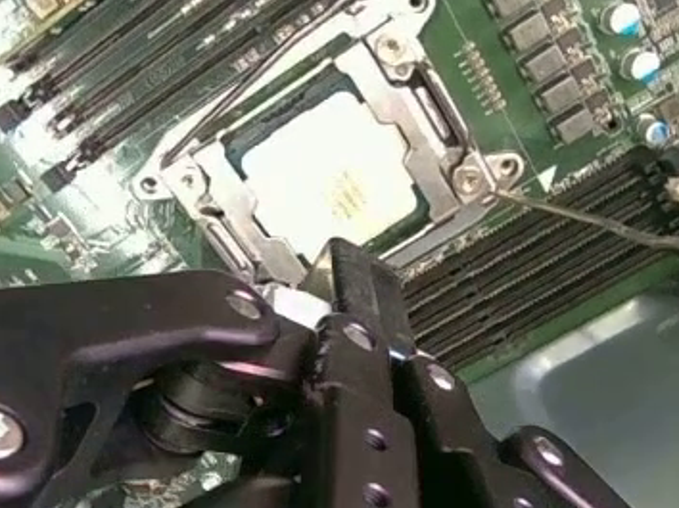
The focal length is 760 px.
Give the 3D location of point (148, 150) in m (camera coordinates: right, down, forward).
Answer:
(-0.058, -0.031, 0.232)

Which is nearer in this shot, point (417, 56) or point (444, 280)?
point (417, 56)

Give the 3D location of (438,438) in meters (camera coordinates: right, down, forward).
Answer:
(0.014, 0.026, 0.107)

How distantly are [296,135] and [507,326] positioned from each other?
0.321ft

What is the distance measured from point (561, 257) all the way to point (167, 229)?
0.420ft

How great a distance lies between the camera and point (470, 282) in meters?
0.253

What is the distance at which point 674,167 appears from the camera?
22.5 cm

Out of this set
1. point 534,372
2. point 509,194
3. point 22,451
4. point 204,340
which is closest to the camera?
point 22,451

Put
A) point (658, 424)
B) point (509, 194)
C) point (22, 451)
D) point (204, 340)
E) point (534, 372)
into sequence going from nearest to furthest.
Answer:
point (22, 451), point (204, 340), point (658, 424), point (509, 194), point (534, 372)

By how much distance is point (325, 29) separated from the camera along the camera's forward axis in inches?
8.73

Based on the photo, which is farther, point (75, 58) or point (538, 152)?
point (538, 152)

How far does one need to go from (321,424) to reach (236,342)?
0.025m

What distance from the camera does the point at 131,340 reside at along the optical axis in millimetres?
91

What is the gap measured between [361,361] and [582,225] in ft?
0.494

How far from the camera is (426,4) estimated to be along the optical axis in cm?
22.2

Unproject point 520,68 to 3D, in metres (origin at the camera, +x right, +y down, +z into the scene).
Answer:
(0.052, -0.054, 0.230)

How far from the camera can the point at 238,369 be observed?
10.7cm

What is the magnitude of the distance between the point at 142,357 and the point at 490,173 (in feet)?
0.543

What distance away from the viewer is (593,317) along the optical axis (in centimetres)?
26.5

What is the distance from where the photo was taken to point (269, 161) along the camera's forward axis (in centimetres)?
22.8

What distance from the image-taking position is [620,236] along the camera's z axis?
249 mm

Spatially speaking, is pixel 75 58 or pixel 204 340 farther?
pixel 75 58

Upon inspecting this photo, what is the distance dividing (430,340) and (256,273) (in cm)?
6.5
